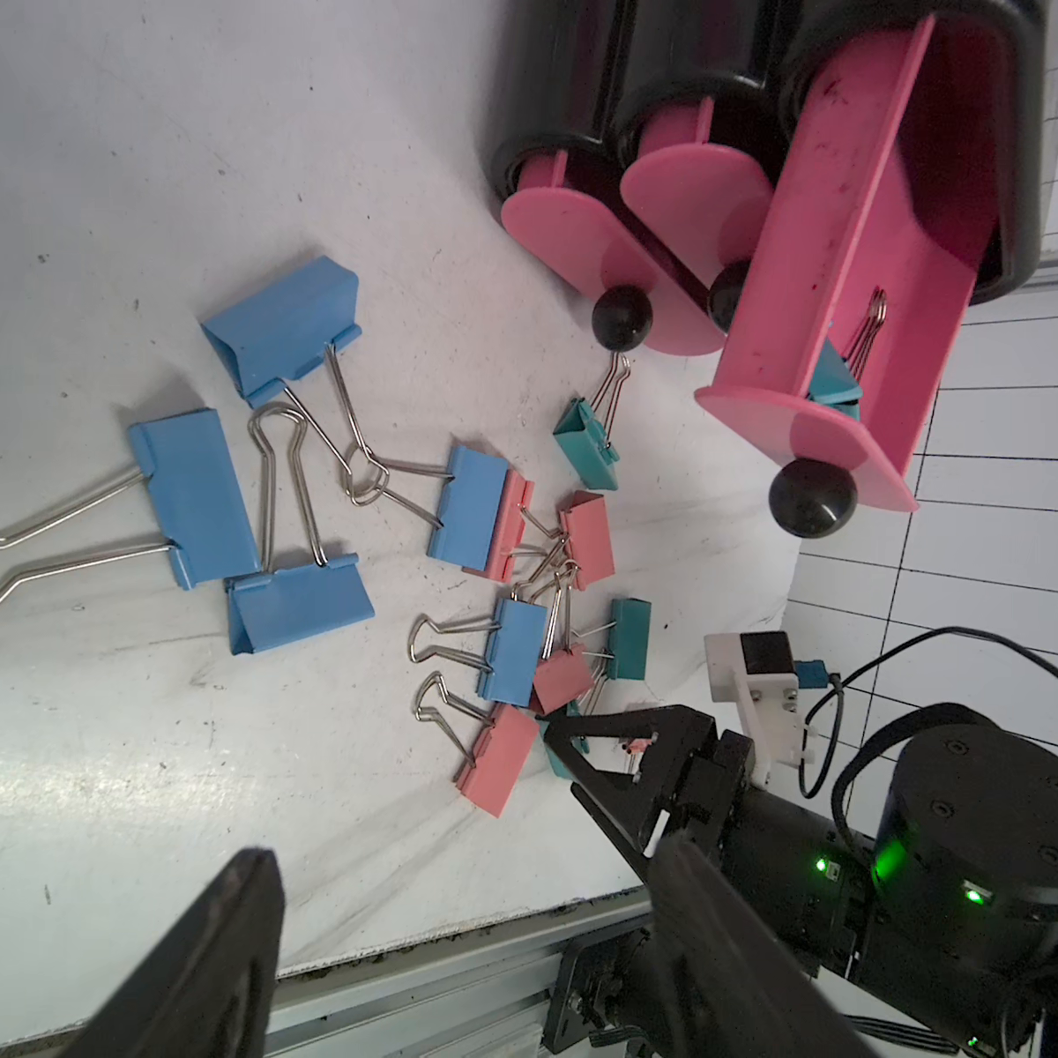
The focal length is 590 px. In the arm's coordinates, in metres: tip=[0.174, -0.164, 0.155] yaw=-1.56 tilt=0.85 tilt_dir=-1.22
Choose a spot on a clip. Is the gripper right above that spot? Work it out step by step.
Clip: pixel (182, 450)
Spot straight below the gripper: (125, 633)
Error right in the picture ≈ 0.019 m
Error up in the picture ≈ 0.054 m
Picture right, in the arm's axes = (cos(yaw), sin(yaw)) = (cos(-1.56), sin(-1.56)) = (0.011, -1.000)
Picture up, in the arm's axes = (-sin(yaw), cos(yaw)) = (1.000, 0.011)
Move = error right · picture right + error up · picture up = 0.019 · (0.011, -1.000) + 0.054 · (1.000, 0.011) = (0.054, -0.018) m
Goal = tip + move = (0.174, -0.164) + (0.054, -0.018) = (0.228, -0.182) m
Distance to move = √(0.054² + (-0.018)²) = 0.057 m
Lined up (within 0.02 m)? 0.057 ≥ 0.02, so no
